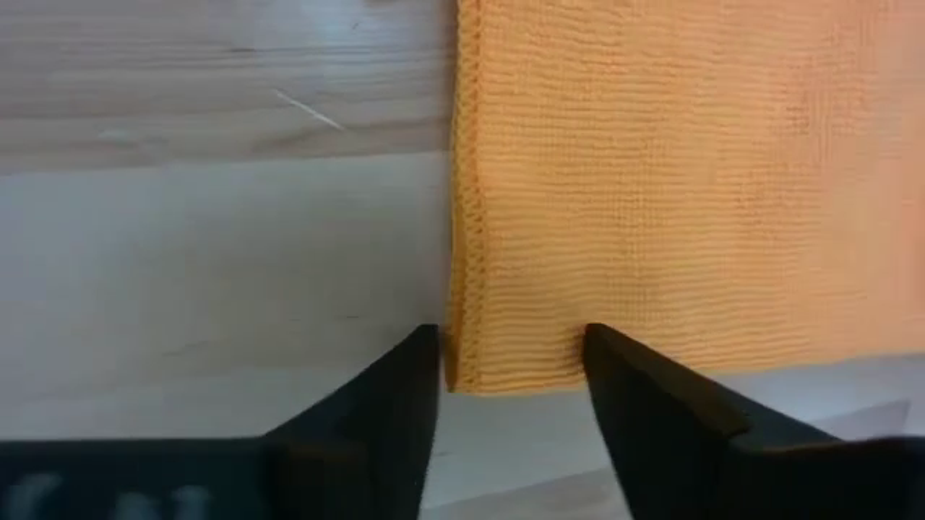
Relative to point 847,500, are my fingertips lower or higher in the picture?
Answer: Higher.
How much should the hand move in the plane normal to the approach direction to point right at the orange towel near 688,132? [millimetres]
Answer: 41 millimetres to the right and 47 millimetres up.
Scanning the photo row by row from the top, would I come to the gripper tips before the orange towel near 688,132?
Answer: No.
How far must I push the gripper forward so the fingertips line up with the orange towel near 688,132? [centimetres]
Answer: 1.6 centimetres.
